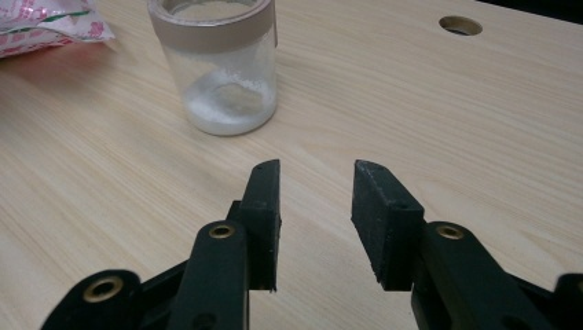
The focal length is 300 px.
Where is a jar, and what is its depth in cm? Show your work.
Location: (222, 68)
Endpoints: (171, 68), (275, 68)
Apparent span = 275 - 171 = 104 px
True span ~ 7.5 cm
Depth = focal length * true span / apparent span = 300 * 7.5 / 104 = 21.6 cm
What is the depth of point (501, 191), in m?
0.208
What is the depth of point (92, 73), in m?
0.296
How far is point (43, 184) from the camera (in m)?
0.213
